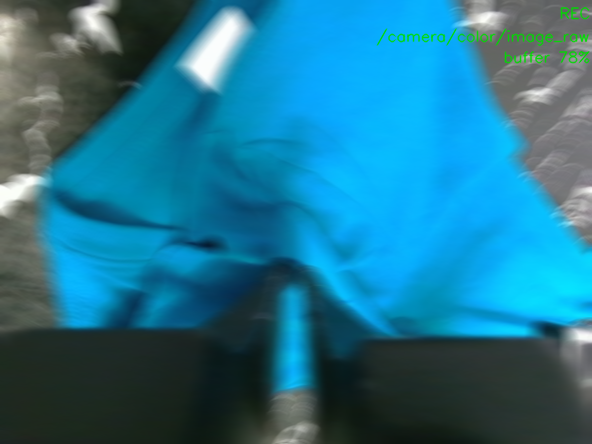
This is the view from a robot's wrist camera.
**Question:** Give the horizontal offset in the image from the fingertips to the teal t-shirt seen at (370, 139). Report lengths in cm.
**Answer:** right: 3.9 cm

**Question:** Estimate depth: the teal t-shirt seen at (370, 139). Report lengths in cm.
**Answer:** 18.5 cm

